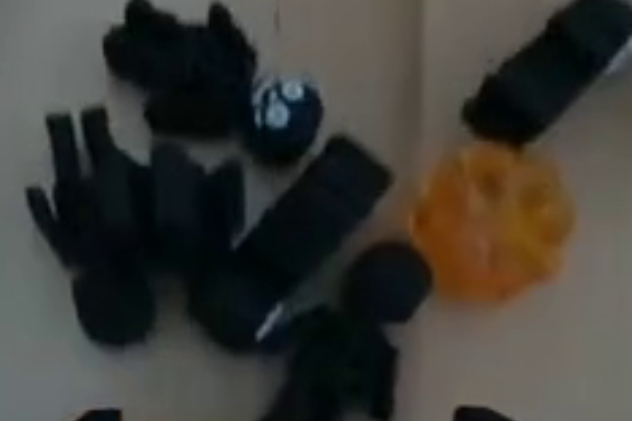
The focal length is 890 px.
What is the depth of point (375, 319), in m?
0.127
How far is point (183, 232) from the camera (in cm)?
12.5
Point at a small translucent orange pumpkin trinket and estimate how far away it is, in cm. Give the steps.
Location: (495, 213)
Endpoints: (424, 253), (563, 187)
Apparent size = √((563 - 424)² + (253 - 187)²) = 154 px
Actual size ≈ 2.2 cm
Depth = focal length · actual size / apparent size = 890 · 2.2 / 154 = 12.7 cm
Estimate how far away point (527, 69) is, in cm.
13.1
